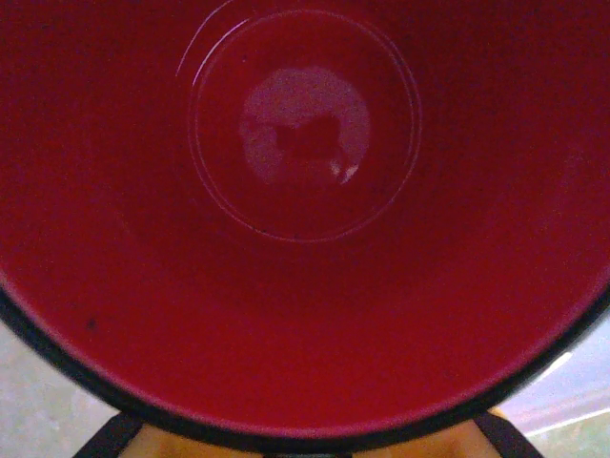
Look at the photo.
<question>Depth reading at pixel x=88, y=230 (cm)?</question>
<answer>6.1 cm</answer>
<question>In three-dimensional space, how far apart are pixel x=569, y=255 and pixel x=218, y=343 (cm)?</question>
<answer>5.2 cm</answer>
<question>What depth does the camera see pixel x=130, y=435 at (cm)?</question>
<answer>5.5 cm</answer>
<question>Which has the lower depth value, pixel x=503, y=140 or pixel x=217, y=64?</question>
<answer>pixel x=503, y=140</answer>
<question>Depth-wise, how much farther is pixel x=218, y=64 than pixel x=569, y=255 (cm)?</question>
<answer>6.8 cm</answer>
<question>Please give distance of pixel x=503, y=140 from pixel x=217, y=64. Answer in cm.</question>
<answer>8.7 cm</answer>
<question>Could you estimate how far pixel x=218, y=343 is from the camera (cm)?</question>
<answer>6.0 cm</answer>
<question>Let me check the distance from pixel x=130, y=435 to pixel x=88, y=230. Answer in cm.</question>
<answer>3.2 cm</answer>
